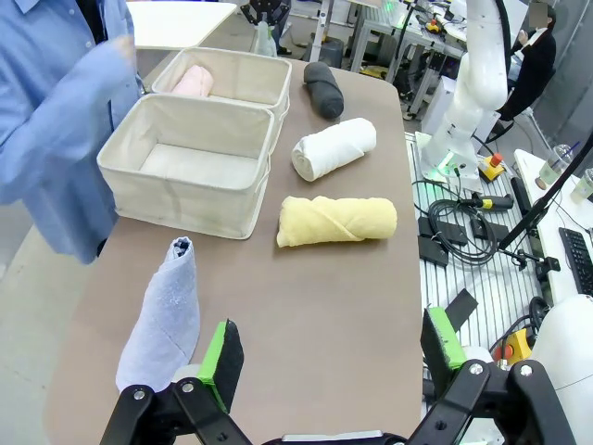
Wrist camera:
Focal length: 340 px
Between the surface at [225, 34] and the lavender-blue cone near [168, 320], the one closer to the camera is the lavender-blue cone near [168, 320].
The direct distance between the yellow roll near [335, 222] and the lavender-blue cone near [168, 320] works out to 32.0 cm.
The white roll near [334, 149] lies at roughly 69.1 cm from the camera.
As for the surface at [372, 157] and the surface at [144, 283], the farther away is the surface at [372, 157].
